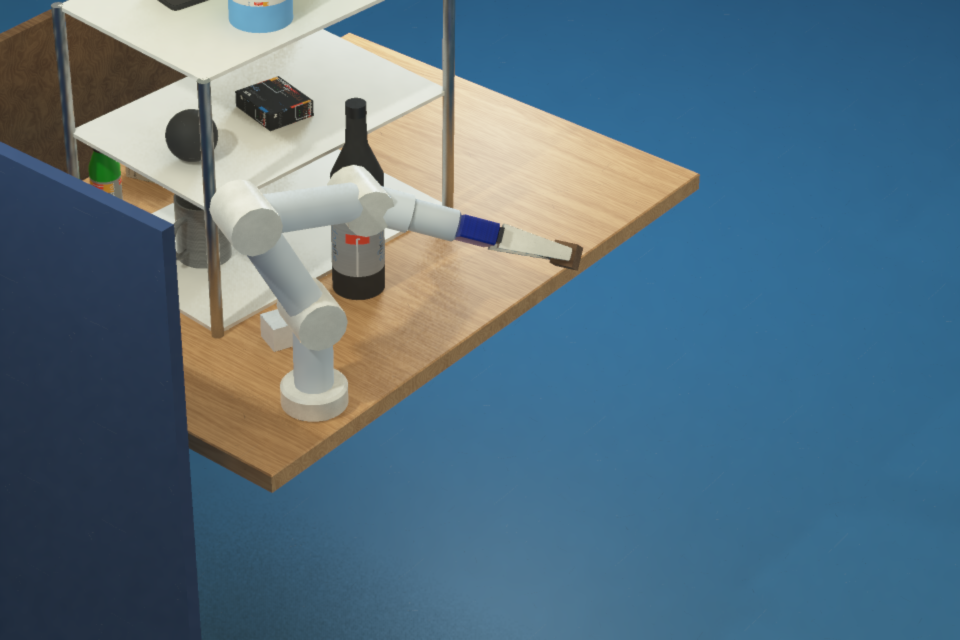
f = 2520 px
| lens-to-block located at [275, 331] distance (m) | 3.47 |
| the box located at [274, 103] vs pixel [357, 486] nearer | box located at [274, 103] |
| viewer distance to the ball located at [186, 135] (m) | 3.45 |
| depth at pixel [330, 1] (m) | 3.47 |
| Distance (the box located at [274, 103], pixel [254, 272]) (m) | 0.25 |
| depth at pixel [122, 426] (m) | 3.11 |
